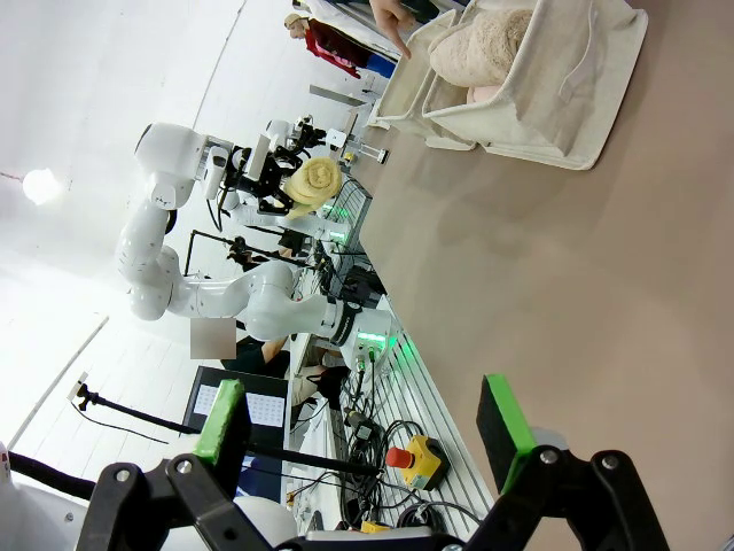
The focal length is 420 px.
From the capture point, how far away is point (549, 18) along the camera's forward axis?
1.028 feet

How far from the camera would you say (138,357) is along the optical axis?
3.548 meters

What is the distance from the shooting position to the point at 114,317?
386.6 cm

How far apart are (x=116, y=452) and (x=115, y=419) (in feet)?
1.079

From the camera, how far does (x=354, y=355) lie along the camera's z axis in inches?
45.27

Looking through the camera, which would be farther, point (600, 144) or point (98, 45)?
point (98, 45)

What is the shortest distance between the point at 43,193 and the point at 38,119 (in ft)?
5.916

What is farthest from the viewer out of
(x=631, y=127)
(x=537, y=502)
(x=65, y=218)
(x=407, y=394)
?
(x=65, y=218)

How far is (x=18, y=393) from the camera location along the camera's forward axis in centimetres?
236.3

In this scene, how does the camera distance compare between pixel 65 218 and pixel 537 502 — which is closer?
pixel 537 502

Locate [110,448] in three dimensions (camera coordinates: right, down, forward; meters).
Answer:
(-1.891, 1.218, 2.487)

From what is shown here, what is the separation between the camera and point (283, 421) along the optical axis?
1366 millimetres

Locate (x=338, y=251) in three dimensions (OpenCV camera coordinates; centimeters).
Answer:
(-15.1, -16.3, 219.6)

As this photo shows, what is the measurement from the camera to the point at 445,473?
2.278ft

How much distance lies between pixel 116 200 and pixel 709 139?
16.644ft

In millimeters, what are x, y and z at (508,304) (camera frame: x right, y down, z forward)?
(164, 26, 464)

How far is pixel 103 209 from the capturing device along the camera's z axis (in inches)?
161.40

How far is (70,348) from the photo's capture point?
3125 mm

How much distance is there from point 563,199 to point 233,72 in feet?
15.079

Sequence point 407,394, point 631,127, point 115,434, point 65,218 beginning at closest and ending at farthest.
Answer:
point 631,127 < point 407,394 < point 115,434 < point 65,218

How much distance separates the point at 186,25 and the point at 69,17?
158.2 centimetres

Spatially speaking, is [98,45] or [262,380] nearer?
[262,380]

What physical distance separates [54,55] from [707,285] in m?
5.641
